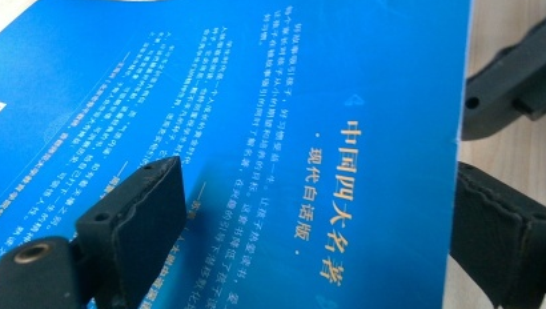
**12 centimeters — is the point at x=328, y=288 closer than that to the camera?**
yes

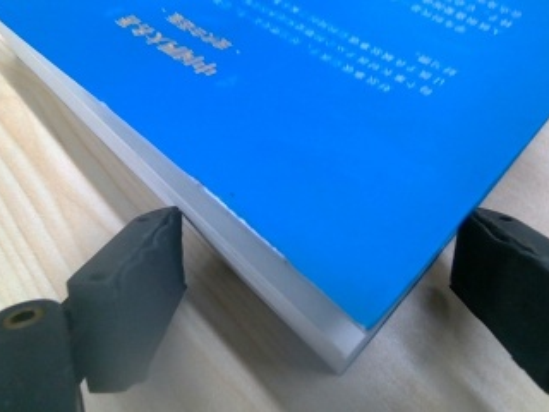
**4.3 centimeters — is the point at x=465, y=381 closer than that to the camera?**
no

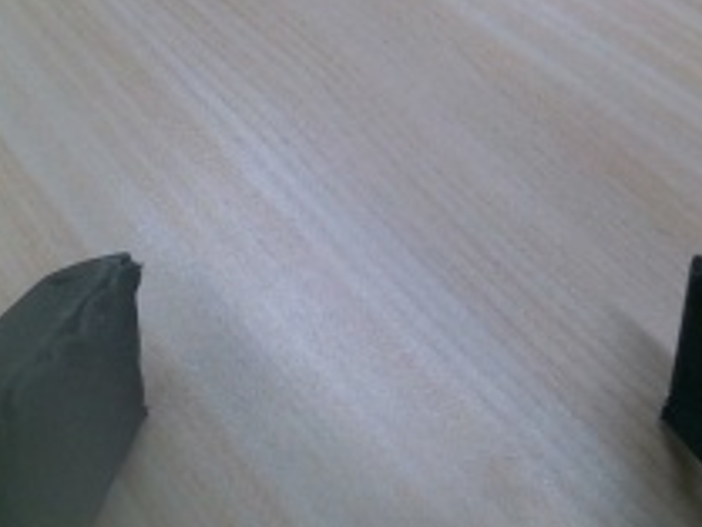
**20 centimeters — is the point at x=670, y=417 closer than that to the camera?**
yes

